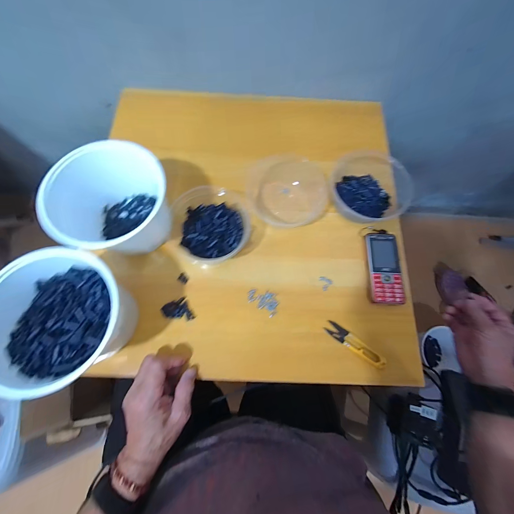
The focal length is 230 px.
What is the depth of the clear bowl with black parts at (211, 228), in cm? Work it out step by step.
Edges: (173, 225), (250, 225)
Actual span across the line of sight ≈ 13.7 cm
Apparent span = 250 − 173 = 77 px
Depth = focal length × actual span ÷ apparent span = 230 × 13.7 ÷ 77 = 40.9 cm
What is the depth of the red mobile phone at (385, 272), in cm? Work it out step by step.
Edges: (379, 230), (388, 305)
Actual span across the line of sight ≈ 13.2 cm
Apparent span = √((388 − 379)² + (305 − 230)²) = 76 px
Depth = focal length × actual span ÷ apparent span = 230 × 13.2 ÷ 76 = 39.9 cm
